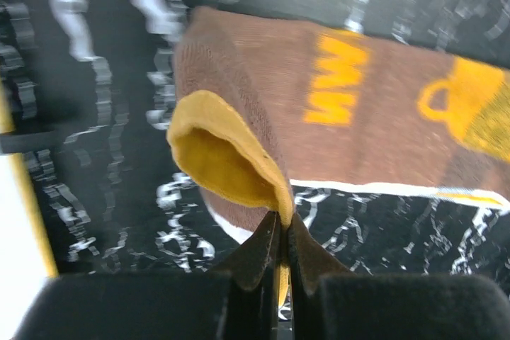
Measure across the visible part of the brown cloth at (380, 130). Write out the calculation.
Physical size ≈ 13.2 cm
Opposite edges: (367, 191), (400, 44)
Apparent size = √((400 − 367)² + (191 − 44)²) = 151 px
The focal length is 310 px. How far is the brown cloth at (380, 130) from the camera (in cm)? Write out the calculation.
Depth = focal length × physical size / apparent size = 310 × 13.2 / 151 = 27.1 cm
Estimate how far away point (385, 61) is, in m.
0.224
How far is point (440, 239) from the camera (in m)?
0.351
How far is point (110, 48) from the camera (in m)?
0.198
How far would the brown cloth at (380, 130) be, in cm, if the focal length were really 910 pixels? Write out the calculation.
Depth = focal length × physical size / apparent size = 910 × 13.2 / 151 = 79.5 cm
